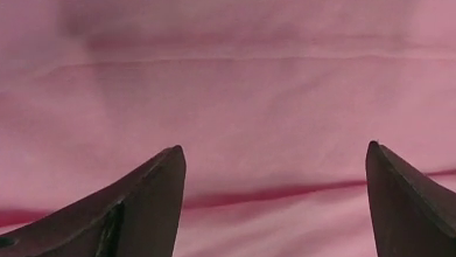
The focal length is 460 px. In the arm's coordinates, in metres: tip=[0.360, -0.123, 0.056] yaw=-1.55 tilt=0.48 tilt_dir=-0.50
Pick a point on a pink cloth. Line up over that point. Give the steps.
Pink cloth: pixel (267, 14)
Going straight down, the gripper lands at: (248, 101)
Gap right in the picture: about 0.008 m
Gap up in the picture: about 0.036 m
Picture right, in the arm's axes = (cos(yaw), sin(yaw)) = (cos(-1.55), sin(-1.55)) = (0.021, -1.000)
Picture up, in the arm's axes = (-sin(yaw), cos(yaw)) = (1.000, 0.021)
Move = gap right * picture right + gap up * picture up = 0.008 * (0.021, -1.000) + 0.036 * (1.000, 0.021) = (0.036, -0.007) m
Goal = tip + move = (0.360, -0.123) + (0.036, -0.007) = (0.396, -0.130) m
Distance to move = sqrt(0.036^2 + (-0.007)^2) = 0.037 m
Lined up to begin with (within 0.02 m)? 0.037 >= 0.02, so no
